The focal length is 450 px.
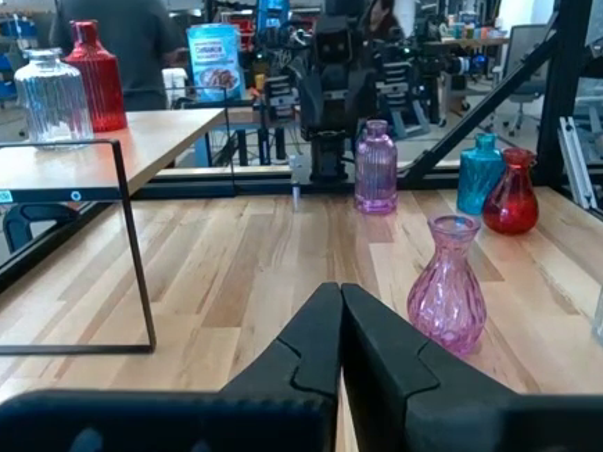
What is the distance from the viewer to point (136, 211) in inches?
28.36

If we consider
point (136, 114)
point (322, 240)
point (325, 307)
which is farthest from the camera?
point (136, 114)

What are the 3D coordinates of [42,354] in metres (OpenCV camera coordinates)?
(-0.226, 0.112, 0.389)

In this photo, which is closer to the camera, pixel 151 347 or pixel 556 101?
pixel 151 347

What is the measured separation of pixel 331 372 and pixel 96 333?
1.340 feet

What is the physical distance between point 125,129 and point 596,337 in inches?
21.60

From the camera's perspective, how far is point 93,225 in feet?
2.187

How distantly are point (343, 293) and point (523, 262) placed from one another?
469mm

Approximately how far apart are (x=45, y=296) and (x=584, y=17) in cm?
80.5

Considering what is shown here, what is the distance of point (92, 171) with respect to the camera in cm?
37.0

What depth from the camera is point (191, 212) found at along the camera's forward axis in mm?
701

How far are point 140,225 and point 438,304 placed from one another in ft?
1.563

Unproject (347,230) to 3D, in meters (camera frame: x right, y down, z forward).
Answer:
(0.062, 0.007, 0.608)

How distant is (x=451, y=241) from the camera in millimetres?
331

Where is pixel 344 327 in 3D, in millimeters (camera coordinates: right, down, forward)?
(8, 19, 84)

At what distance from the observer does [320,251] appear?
55.2 centimetres

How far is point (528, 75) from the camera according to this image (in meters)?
0.690

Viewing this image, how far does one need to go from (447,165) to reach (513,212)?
23.9 cm

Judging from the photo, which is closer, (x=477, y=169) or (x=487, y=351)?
(x=487, y=351)

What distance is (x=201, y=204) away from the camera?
0.735 m

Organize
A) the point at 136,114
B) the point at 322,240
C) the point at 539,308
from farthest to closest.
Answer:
the point at 136,114
the point at 322,240
the point at 539,308

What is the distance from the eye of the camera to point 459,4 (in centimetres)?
422.5

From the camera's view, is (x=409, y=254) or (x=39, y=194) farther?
(x=409, y=254)
